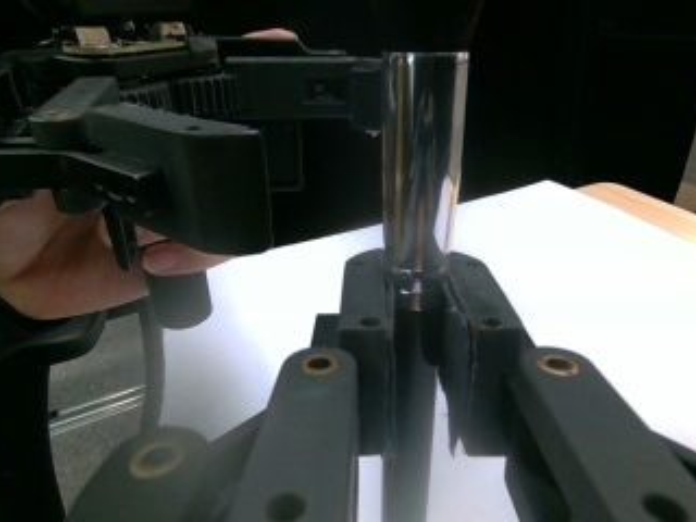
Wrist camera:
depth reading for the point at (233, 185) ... 8.9 cm
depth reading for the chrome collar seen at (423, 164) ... 7.5 cm
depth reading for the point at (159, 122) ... 9.3 cm
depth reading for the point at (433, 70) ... 6.9 cm
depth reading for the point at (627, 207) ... 56.6 cm
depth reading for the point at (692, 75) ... 108.6 cm
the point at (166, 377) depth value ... 38.2 cm
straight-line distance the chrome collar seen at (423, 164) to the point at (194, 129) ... 4.4 cm
